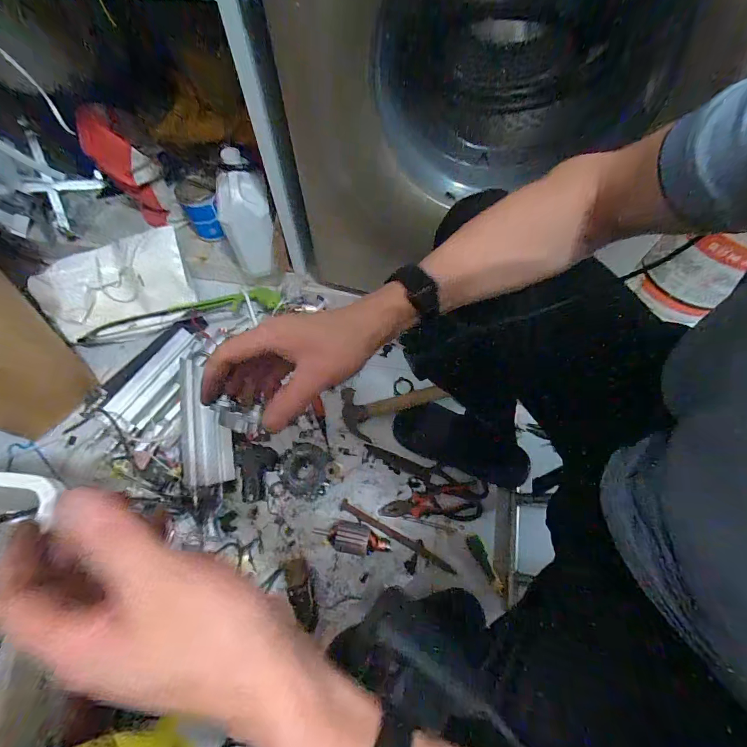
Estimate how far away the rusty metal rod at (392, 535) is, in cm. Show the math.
Edge pixels: (341, 502), (457, 572)
Physical size ≈ 26.3 cm
Apparent size = √((457 - 341)² + (572 - 502)²) = 135 px
Focal length ≈ 370 px
Distance = focal length × physical size / apparent size = 370 × 26.3 / 135 = 72.1 cm
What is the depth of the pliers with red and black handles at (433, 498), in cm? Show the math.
Edge pixels: (379, 509), (483, 512)
Physical size ≈ 20.8 cm
Apparent size = √((483 - 379)² + (512 - 509)²) = 104 px
Distance = focal length × physical size / apparent size = 370 × 20.8 / 104 = 74.0 cm
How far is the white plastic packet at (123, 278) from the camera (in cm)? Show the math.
Edge pixels: (42, 309), (182, 261)
Physical size ≈ 36.2 cm
Apparent size = √((182 - 42)² + (309 - 261)²) = 148 px
Distance = focal length × physical size / apparent size = 370 × 36.2 / 148 = 90.5 cm
